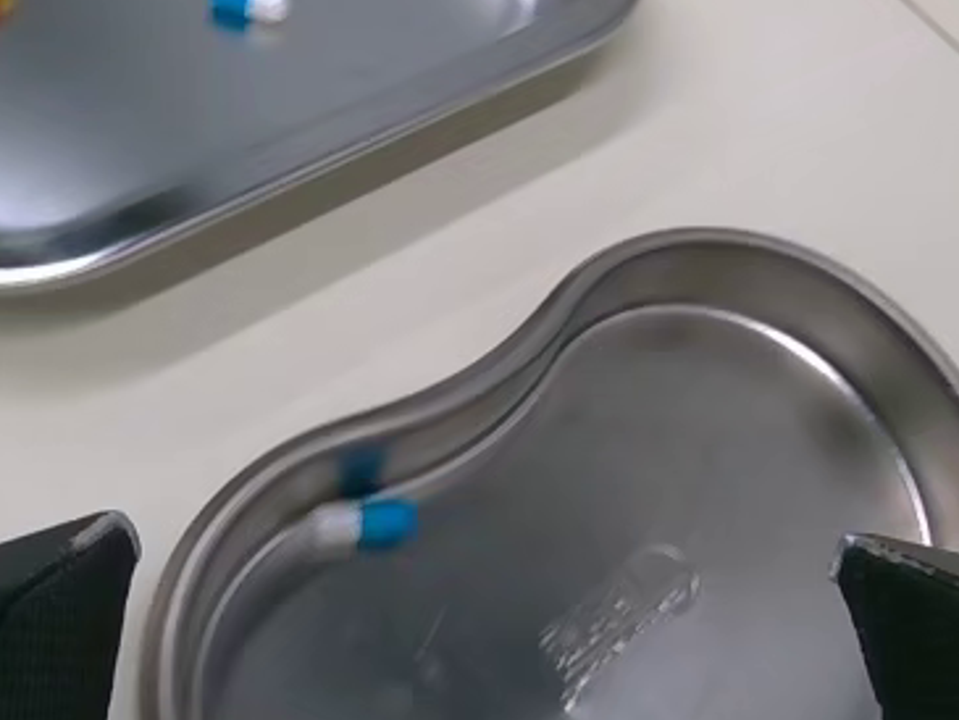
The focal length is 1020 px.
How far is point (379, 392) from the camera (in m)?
0.21
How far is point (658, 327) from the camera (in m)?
0.22
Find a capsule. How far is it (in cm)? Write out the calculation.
Pixel: (240, 3)
Opposite edges: (211, 0), (287, 0)
Size in pixels = 287 - 211 = 76 px
Actual size ≈ 1.8 cm
Depth = focal length · actual size / size in pixels = 1020 · 1.8 / 76 = 24.2 cm
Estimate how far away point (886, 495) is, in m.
0.21
